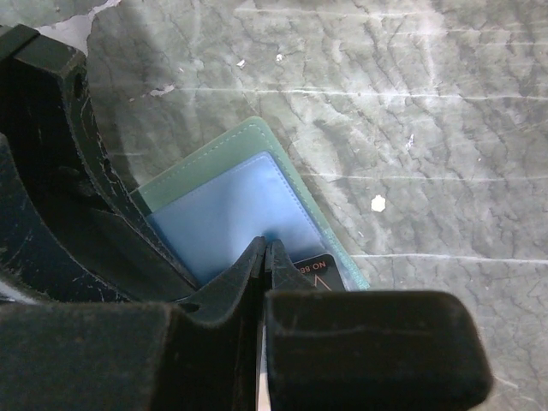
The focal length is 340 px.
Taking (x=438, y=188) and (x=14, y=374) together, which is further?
(x=438, y=188)

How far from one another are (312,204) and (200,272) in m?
0.06

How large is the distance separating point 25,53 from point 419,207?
0.495ft

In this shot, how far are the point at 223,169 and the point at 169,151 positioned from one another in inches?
1.07

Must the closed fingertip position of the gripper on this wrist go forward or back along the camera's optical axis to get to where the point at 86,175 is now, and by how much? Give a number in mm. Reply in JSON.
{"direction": "back", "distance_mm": 41}

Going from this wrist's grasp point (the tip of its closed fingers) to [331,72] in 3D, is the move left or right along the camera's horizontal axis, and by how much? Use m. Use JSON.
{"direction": "right", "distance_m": 0.023}

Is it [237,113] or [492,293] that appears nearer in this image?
[237,113]

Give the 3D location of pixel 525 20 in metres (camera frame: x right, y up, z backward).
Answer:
(0.089, 0.066, -0.121)

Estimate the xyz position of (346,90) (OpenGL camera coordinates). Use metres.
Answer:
(0.026, 0.045, -0.135)

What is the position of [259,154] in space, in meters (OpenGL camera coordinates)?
(-0.009, 0.020, -0.140)

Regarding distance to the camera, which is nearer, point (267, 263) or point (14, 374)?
point (14, 374)

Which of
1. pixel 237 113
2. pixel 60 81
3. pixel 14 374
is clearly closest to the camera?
pixel 14 374

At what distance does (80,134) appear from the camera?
0.10 metres

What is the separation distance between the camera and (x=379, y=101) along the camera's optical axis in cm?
13.5

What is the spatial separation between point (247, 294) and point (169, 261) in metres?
0.07

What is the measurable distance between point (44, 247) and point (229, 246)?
0.08m

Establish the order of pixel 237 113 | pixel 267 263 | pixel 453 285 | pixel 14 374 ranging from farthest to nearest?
pixel 453 285
pixel 237 113
pixel 267 263
pixel 14 374

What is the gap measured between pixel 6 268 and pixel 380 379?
0.08m

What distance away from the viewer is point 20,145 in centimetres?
9.9

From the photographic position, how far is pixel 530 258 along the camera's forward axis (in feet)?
0.52

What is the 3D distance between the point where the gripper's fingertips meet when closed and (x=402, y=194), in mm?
61

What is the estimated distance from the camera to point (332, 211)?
0.15m

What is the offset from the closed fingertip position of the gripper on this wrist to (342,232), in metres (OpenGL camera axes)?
(0.032, 0.003, -0.009)

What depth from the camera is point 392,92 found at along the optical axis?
134 millimetres

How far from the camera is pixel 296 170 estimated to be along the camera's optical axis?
0.14 m

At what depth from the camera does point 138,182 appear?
0.16 meters

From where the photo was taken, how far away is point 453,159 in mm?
142
